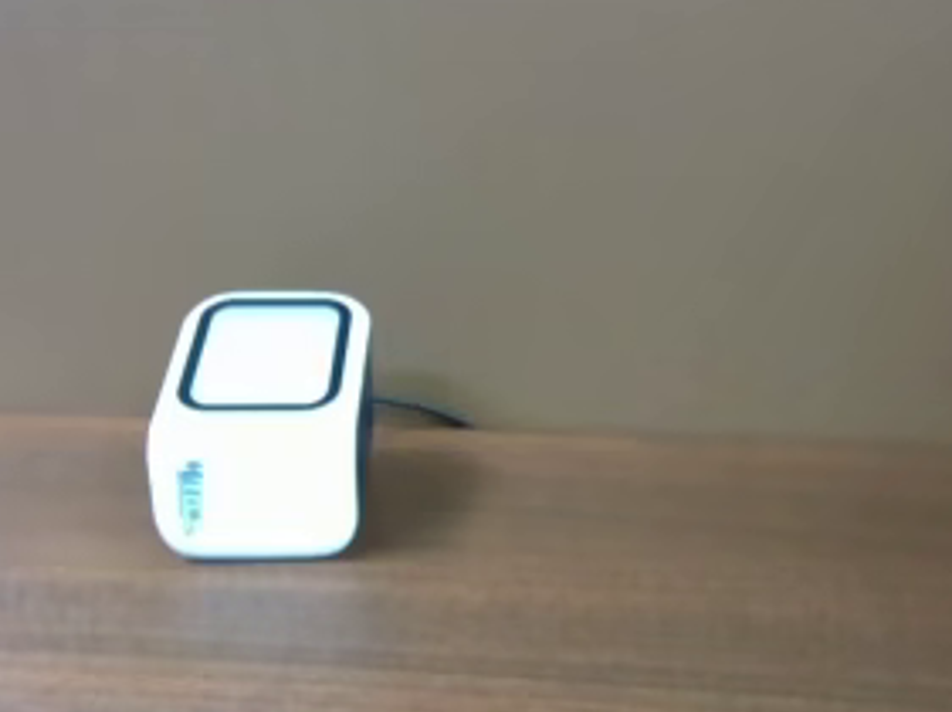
open gripper how much for the white scanner @ [265, 408]? Answer: 0.094 metres
